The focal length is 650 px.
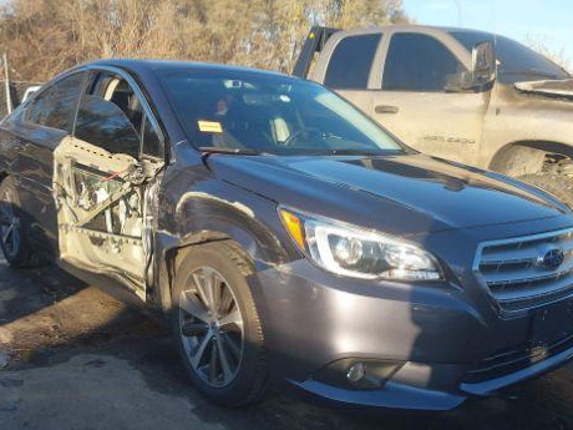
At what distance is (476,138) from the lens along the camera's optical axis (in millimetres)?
5824

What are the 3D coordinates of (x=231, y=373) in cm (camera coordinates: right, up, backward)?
(-26, -75, -308)

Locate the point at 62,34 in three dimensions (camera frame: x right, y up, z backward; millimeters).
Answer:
(-9280, 7503, -28202)

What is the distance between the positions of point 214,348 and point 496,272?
138cm

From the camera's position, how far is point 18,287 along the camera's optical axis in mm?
5137

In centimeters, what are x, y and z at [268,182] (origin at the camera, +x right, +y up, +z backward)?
(-8, 15, -298)

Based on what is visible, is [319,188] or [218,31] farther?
[218,31]

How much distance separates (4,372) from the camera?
3.55 metres

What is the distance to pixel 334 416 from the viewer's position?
3.12 metres

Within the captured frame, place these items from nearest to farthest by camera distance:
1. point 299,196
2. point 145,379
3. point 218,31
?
point 299,196, point 145,379, point 218,31

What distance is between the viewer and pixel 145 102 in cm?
378

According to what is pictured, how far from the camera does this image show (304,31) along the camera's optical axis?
103 feet

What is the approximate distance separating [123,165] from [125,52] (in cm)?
2117

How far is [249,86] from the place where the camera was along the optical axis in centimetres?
419

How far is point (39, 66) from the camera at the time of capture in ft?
94.2

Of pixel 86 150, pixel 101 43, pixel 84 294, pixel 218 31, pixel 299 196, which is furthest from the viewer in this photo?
pixel 218 31

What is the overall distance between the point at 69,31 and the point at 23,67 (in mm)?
2513

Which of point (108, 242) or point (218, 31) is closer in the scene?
point (108, 242)

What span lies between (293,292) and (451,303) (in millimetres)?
639

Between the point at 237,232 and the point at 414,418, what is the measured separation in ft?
4.07

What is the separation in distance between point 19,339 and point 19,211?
1.53 meters

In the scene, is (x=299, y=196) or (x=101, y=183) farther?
(x=101, y=183)

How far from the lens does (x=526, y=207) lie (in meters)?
3.06
